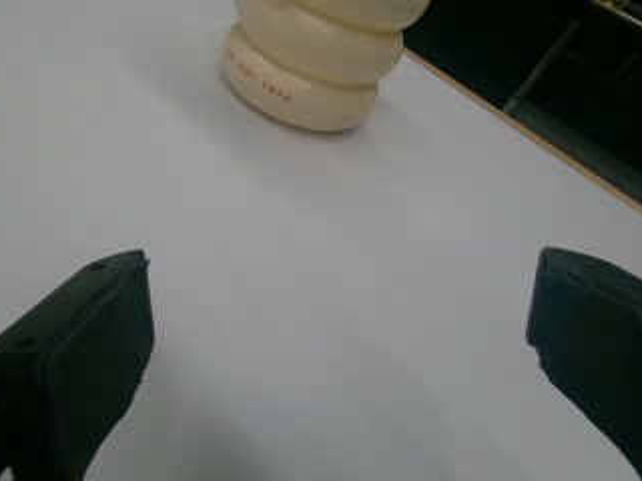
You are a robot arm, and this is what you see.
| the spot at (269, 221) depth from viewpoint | 199 mm. |
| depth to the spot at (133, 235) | 163 mm. |
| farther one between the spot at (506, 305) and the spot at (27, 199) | The spot at (506, 305). |
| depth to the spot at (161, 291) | 151 mm. |
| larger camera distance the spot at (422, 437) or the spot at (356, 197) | The spot at (356, 197). |
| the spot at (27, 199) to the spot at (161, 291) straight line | 61 mm. |
